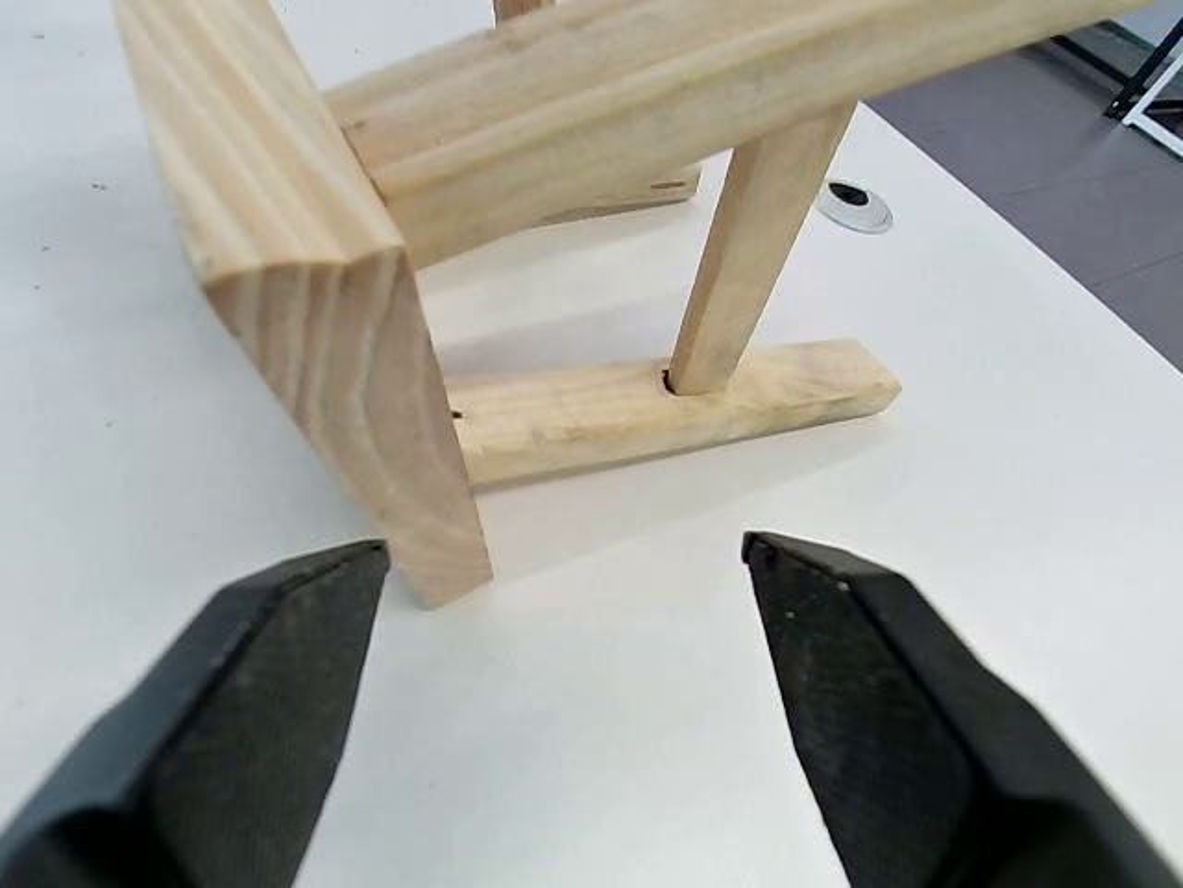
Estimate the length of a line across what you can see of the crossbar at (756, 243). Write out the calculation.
Physical span ≈ 2.6 cm
Endpoints: (712, 223), (786, 256)
Apparent span = sqrt((786 - 712)^2 + (256 - 223)^2) = 81 px
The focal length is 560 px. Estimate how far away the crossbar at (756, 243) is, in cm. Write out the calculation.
Distance from the camera = focal length * physical span / apparent span = 560 * 2.6 / 81 = 18.0 cm
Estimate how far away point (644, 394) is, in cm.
21.8
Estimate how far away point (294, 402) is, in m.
0.090
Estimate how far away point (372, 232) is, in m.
0.078
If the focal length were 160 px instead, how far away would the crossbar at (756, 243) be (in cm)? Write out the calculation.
Distance from the camera = focal length * physical span / apparent span = 160 * 2.6 / 81 = 5.1 cm
